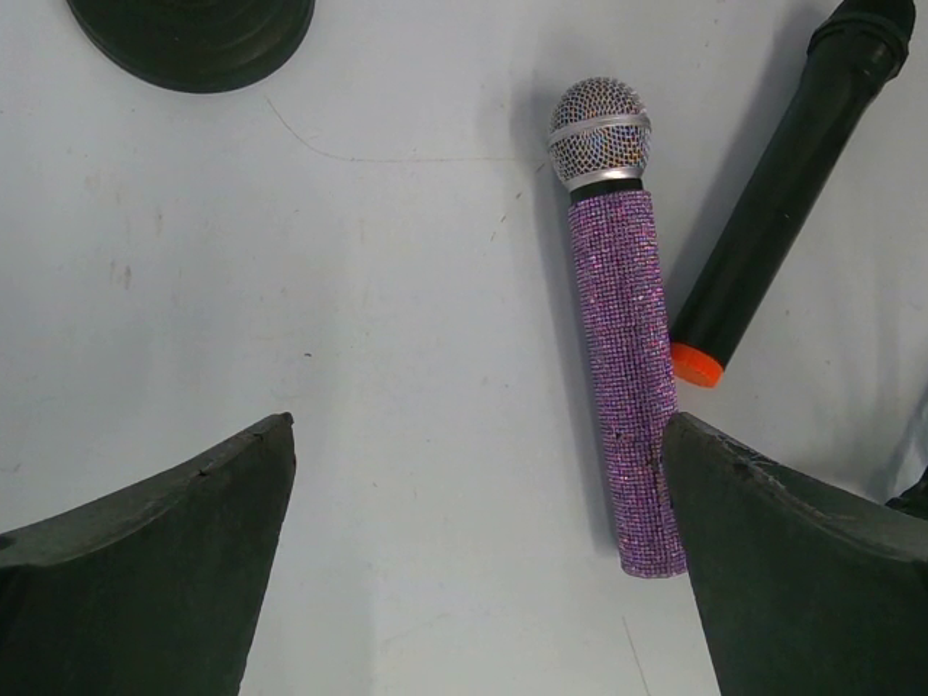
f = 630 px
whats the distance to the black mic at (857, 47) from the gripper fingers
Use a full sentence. The gap from the gripper tips to the black mic at (857, 47) is around 321 mm.
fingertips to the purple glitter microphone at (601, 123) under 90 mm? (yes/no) no
